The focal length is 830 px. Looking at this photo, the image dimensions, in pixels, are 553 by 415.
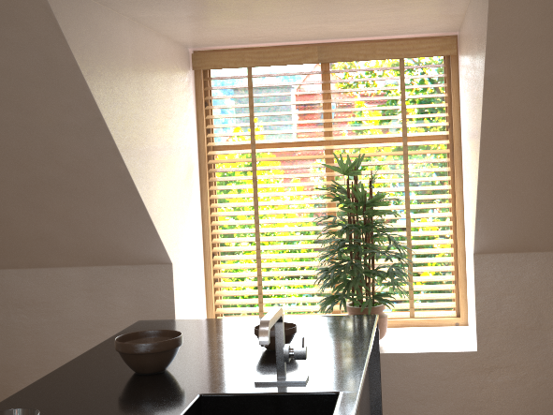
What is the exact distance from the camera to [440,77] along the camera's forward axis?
4.35 meters

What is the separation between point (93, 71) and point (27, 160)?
22.7 inches

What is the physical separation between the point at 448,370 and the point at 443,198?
96 cm

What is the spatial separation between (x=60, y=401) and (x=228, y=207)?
235 centimetres

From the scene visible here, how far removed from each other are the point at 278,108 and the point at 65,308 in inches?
61.5

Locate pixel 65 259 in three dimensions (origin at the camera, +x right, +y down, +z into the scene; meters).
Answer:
(-1.03, 0.26, 4.13)

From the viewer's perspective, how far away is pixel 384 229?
399cm

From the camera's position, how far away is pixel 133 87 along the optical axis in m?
3.62

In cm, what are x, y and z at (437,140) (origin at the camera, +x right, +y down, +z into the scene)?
(88, -37, 450)

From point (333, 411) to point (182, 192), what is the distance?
2.41 meters

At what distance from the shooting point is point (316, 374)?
2.44m

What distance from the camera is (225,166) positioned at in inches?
186

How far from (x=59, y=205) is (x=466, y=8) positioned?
201cm

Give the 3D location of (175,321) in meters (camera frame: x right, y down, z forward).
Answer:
(-0.41, 0.47, 3.42)

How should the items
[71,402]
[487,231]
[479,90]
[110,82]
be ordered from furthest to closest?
[487,231], [110,82], [479,90], [71,402]

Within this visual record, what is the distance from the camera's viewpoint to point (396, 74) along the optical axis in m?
4.53

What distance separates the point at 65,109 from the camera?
3.23 metres

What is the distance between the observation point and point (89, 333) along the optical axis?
418 centimetres

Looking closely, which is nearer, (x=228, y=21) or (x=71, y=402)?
(x=71, y=402)

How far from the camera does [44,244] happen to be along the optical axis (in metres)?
4.02

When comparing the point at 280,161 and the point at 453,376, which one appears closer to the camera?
the point at 453,376

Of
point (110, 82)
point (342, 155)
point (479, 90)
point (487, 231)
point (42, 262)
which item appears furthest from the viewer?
point (342, 155)

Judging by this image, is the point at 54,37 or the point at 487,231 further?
the point at 487,231
